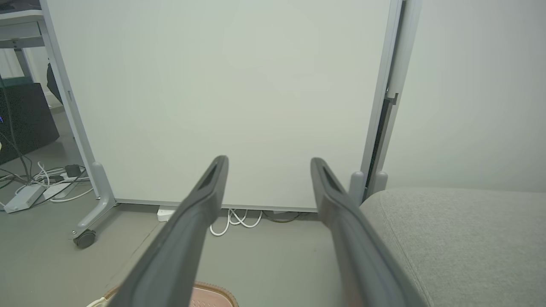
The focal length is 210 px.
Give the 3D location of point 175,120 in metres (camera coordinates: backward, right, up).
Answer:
(-0.674, -0.307, 0.104)

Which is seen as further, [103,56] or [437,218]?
[103,56]

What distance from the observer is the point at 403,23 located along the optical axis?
1.704ft

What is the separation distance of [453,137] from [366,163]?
0.274 meters

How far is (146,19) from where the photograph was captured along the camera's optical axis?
1.829 ft

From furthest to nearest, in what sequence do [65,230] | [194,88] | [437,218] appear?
[65,230] > [194,88] > [437,218]

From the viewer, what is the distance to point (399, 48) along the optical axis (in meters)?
0.546

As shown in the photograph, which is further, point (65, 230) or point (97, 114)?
point (65, 230)

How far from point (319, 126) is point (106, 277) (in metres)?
0.798

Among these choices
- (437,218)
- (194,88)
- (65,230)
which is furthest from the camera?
(65,230)

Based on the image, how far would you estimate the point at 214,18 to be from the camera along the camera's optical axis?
1.790ft

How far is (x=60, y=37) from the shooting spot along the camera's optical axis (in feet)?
1.932

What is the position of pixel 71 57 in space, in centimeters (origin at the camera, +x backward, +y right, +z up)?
(-61.2, -61.4, 29.5)

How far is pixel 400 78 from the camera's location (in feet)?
1.883

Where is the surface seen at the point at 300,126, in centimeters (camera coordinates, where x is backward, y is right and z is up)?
(-65.4, 9.3, 8.2)

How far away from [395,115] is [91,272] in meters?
1.052

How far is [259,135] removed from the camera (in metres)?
0.677

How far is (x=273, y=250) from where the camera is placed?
0.711 metres

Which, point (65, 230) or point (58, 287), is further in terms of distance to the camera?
point (65, 230)

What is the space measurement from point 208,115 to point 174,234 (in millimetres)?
636

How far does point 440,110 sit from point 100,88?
1054 millimetres

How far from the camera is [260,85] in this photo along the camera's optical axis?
0.611 meters

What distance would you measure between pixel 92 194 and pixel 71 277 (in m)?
0.505
